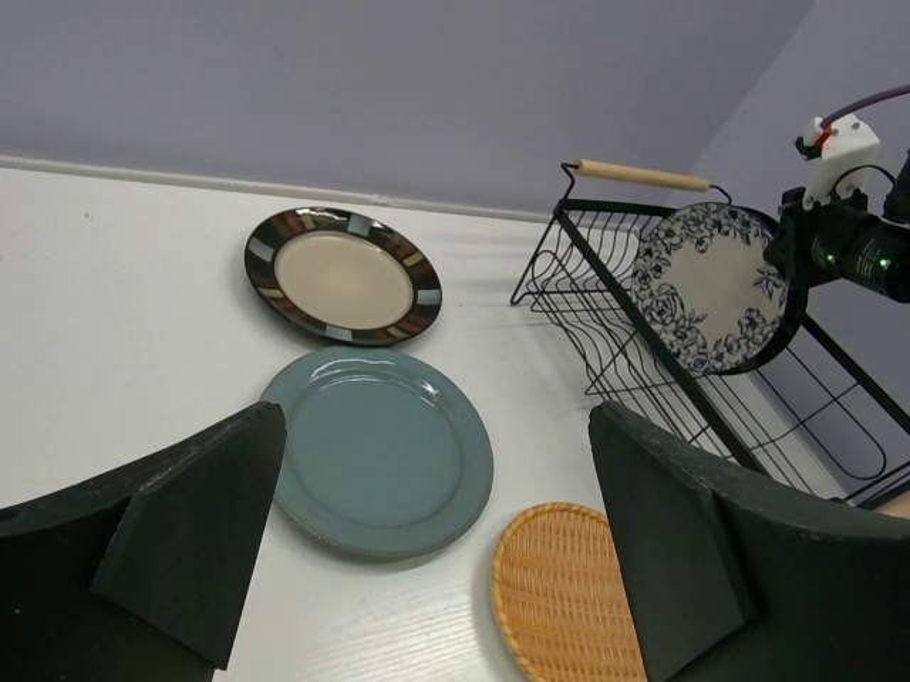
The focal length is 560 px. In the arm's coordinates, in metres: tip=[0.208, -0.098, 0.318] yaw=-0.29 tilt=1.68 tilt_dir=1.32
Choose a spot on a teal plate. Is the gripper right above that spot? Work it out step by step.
Teal plate: pixel (387, 469)
Where the gripper would land: below the picture
Error right in the picture ≈ 0.056 m
Error up in the picture ≈ 0.182 m
Picture right, in the arm's axes = (cos(yaw), sin(yaw)) = (cos(-0.29), sin(-0.29)) = (0.958, -0.286)
Picture up, in the arm's axes = (-sin(yaw), cos(yaw)) = (0.286, 0.958)
Move = error right × picture right + error up × picture up = 0.056 × (0.958, -0.286) + 0.182 × (0.286, 0.958) = (0.106, 0.158) m
Target = tip + move = (0.208, -0.098) + (0.106, 0.158) = (0.314, 0.060) m
Distance to move = √(0.106² + 0.158²) = 0.190 m
Lined up (within 0.02 m)? 0.190 ≥ 0.02, so no
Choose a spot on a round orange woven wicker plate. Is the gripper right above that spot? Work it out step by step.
Round orange woven wicker plate: pixel (560, 604)
Where the gripper would land: below the picture
Error right in the picture ≈ 0.215 m
Error up in the picture ≈ 0.086 m
Picture right, in the arm's axes = (cos(yaw), sin(yaw)) = (cos(-0.29), sin(-0.29)) = (0.958, -0.286)
Picture up, in the arm's axes = (-sin(yaw), cos(yaw)) = (0.286, 0.958)
Move = error right × picture right + error up × picture up = 0.215 × (0.958, -0.286) + 0.086 × (0.286, 0.958) = (0.231, 0.021) m
Target = tip + move = (0.208, -0.098) + (0.231, 0.021) = (0.439, -0.077) m
Distance to move = √(0.231² + 0.021²) = 0.232 m
Lined up (within 0.02 m)? 0.232 ≥ 0.02, so no
